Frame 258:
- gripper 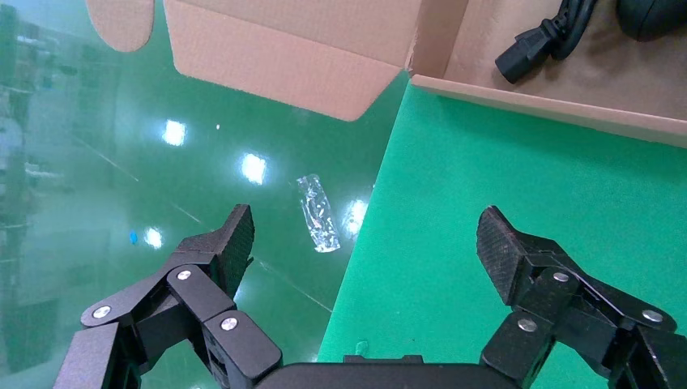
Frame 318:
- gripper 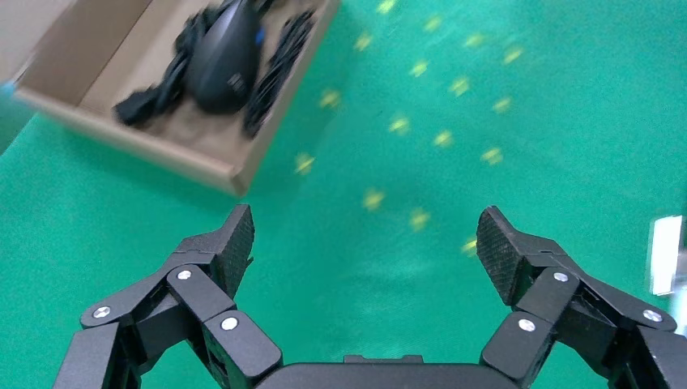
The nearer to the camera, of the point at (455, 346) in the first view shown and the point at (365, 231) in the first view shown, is the point at (455, 346) in the first view shown.
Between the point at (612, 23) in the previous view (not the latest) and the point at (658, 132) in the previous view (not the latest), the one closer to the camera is the point at (658, 132) in the previous view (not the latest).
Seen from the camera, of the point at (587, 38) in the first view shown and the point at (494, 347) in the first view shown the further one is the point at (587, 38) in the first view shown.
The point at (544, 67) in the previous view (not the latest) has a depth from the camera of 0.238 m.
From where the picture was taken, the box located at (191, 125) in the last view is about 0.311 m away.
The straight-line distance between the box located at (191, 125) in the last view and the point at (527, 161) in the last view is 0.302 m.
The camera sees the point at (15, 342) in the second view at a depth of 0.256 m.
